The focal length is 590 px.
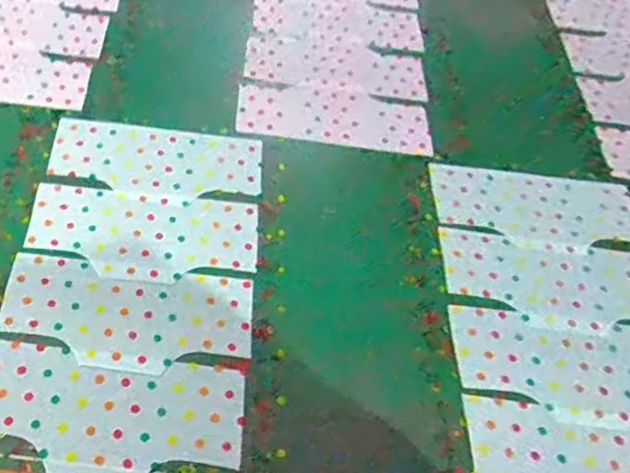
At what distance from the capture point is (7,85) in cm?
82.2

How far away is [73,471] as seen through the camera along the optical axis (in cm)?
54.0

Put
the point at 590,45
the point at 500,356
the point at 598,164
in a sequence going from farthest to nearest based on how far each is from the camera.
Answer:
1. the point at 590,45
2. the point at 598,164
3. the point at 500,356

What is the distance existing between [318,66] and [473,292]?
451mm

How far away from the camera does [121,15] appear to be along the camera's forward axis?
3.214ft

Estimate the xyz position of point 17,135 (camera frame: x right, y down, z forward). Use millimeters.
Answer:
(-418, -144, 771)

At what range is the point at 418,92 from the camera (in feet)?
3.347

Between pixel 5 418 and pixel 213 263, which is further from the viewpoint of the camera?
pixel 213 263

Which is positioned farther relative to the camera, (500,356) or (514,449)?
(500,356)

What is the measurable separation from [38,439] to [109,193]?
0.331 m

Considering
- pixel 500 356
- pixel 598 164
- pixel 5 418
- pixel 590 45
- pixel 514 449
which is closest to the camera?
pixel 5 418

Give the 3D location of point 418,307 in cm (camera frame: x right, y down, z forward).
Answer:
(11.4, 8.7, 76.5)

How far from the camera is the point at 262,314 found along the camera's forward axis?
704mm

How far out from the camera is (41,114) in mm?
807

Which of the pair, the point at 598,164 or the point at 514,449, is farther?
the point at 598,164

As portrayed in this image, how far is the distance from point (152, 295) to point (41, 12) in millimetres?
587

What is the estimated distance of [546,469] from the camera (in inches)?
26.89

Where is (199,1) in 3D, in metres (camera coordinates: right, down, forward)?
(-0.211, -0.409, 1.039)

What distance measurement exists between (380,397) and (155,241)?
1.057 feet

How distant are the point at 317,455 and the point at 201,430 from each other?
0.123 metres

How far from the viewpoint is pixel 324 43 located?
1061mm

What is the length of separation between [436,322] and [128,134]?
484 millimetres

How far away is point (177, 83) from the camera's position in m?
0.919
